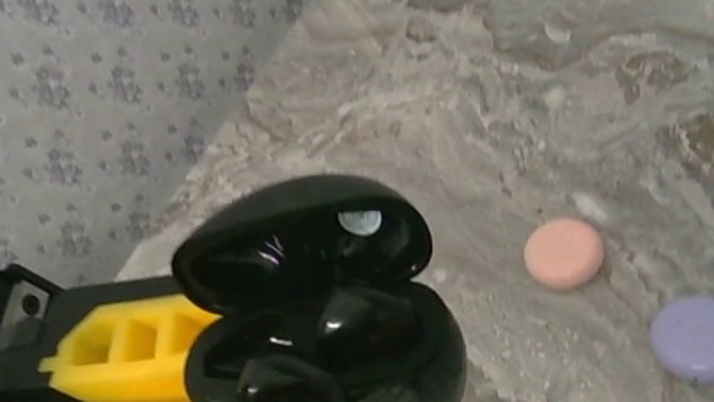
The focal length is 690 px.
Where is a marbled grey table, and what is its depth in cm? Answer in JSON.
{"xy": [622, 45], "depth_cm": 53.6}
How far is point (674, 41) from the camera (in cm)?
51.1
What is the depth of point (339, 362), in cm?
11.1
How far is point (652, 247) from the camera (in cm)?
43.7
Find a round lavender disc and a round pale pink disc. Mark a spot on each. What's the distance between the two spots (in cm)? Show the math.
Round lavender disc: pixel (702, 337), depth ≈ 37.3 cm
Round pale pink disc: pixel (567, 254), depth ≈ 44.7 cm
Difference across the image ≈ 5.8 cm
Depth difference = 44.7 − 37.3 = 7.4 cm
Straight-line distance = √(difference across the image² + depth difference²) = √(5.8² + 7.4²) = 9.4 cm
